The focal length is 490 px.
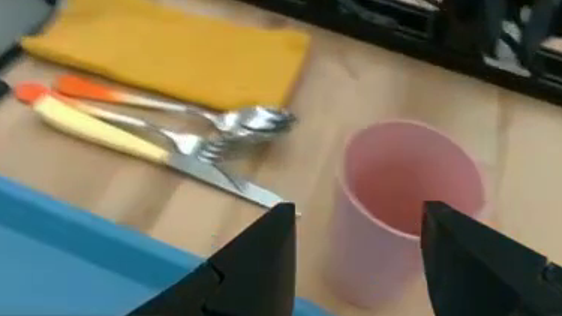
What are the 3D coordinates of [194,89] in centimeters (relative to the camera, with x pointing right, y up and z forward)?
(-7.3, 5.8, 41.4)

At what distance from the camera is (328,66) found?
0.468 m

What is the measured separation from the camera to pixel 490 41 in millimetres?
237

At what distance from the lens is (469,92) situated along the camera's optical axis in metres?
0.469

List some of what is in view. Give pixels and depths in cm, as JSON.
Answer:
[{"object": "cup", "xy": [405, 210], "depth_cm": 30.4}]

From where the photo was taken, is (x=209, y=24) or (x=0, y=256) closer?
(x=0, y=256)

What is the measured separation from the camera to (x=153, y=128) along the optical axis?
15.10 inches

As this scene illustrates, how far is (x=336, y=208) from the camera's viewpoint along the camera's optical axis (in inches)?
10.30

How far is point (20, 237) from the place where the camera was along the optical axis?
12.45 inches

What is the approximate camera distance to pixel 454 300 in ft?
0.275

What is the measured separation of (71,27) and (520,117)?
0.424 metres

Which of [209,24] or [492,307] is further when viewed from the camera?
[209,24]

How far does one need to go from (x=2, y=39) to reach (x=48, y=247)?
160.1 cm

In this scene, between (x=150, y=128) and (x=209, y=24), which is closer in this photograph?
(x=150, y=128)

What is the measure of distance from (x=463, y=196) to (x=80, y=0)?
382mm

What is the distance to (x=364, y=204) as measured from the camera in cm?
30.6

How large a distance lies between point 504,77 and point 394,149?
258 mm

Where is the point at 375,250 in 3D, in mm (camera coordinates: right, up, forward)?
(48, -47, 249)
